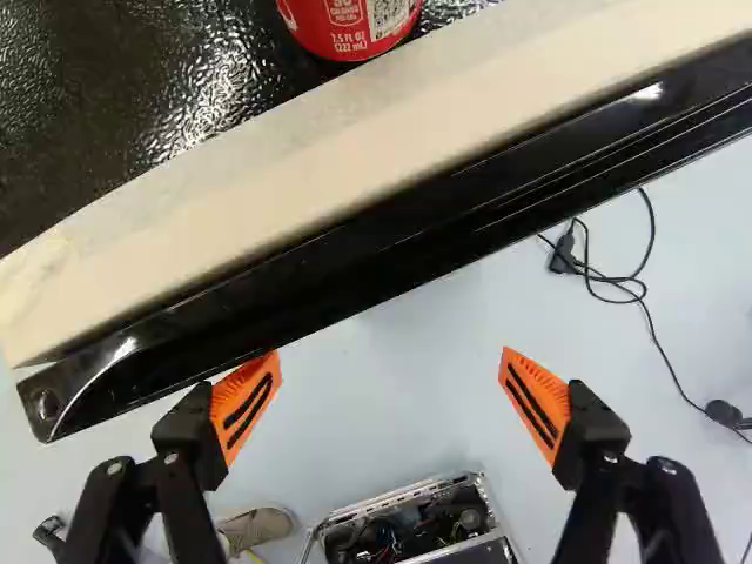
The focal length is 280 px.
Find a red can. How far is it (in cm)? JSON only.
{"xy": [353, 26], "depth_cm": 9.6}
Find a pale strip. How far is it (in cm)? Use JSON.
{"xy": [293, 194], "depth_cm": 11.6}
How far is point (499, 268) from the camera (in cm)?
91.0
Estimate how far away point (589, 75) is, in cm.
11.0
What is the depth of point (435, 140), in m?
0.114
